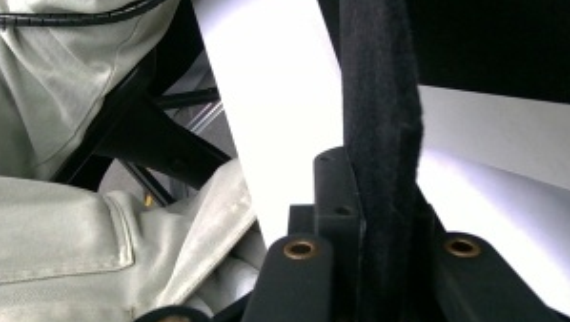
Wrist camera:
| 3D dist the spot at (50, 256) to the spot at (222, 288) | 11.4 centimeters |
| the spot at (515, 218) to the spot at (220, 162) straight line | 38.6 centimeters |
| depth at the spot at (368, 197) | 7.5 centimeters |
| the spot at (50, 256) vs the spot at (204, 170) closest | the spot at (50, 256) |
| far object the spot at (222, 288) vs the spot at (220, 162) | the spot at (220, 162) |
